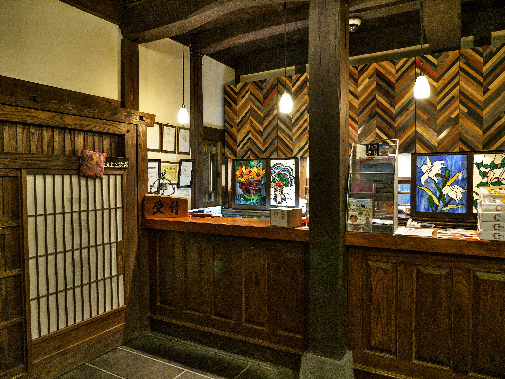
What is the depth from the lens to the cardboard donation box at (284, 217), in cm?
268.9
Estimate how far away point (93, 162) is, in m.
2.904
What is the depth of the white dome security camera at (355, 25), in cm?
435.2
